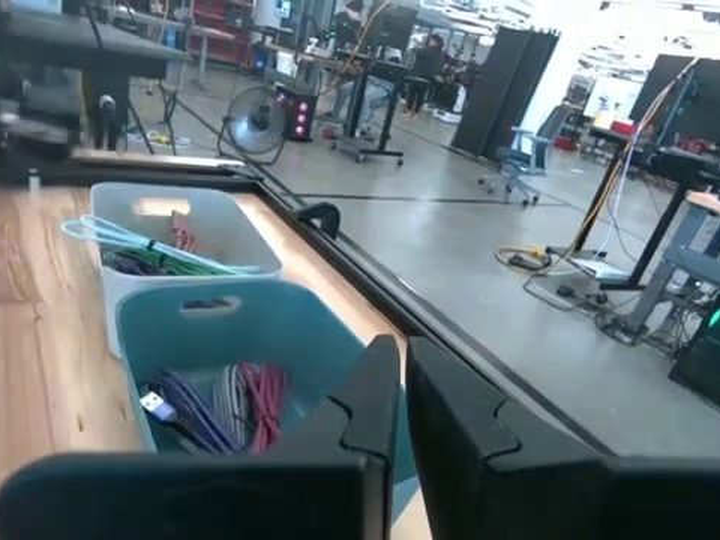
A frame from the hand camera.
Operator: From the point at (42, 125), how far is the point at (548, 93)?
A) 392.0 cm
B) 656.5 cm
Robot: A
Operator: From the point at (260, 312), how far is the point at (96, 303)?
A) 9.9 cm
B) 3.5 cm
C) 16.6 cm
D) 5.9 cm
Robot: C
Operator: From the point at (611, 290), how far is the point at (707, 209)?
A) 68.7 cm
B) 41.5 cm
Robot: A
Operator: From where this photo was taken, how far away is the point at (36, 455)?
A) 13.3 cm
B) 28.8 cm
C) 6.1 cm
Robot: B
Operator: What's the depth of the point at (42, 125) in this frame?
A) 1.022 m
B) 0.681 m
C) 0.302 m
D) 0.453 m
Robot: C
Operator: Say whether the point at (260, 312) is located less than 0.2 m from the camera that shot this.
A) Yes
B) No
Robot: B
